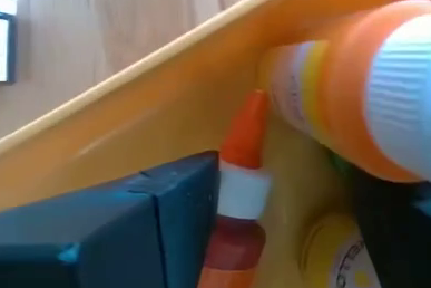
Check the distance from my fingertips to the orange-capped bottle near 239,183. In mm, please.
18 millimetres.
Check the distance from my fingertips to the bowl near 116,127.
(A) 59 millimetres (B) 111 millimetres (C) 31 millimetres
(A)
